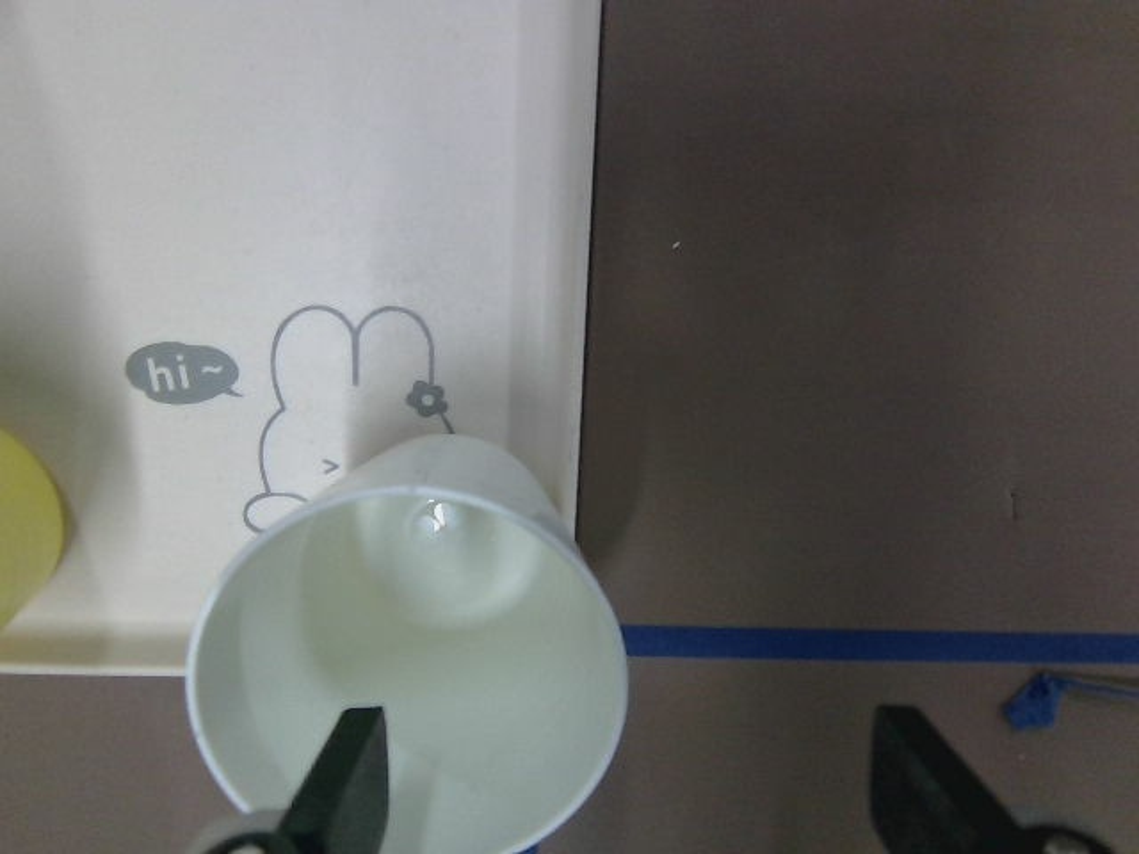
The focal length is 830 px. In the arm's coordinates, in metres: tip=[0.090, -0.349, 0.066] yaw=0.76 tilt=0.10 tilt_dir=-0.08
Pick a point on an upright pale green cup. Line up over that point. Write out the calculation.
Upright pale green cup: pixel (411, 694)
Spot straight below the gripper: (601, 580)
Offset right in the image: about -0.050 m
Offset up in the image: about -0.013 m
Image right, in the arm's axes = (cos(yaw), sin(yaw)) = (cos(0.76), sin(0.76)) = (0.725, 0.689)
Image up, in the arm's axes = (-sin(yaw), cos(yaw)) = (-0.689, 0.725)
Move = offset right * image right + offset up * image up = -0.050 * (0.725, 0.689) + (-0.013) * (-0.689, 0.725) = (-0.027, -0.044) m
Target = tip + move = (0.090, -0.349) + (-0.027, -0.044) = (0.063, -0.393) m
Distance to move = sqrt((-0.027)^2 + (-0.044)^2) = 0.052 m
Lined up already (within 0.02 m)? 0.052 >= 0.02, so no
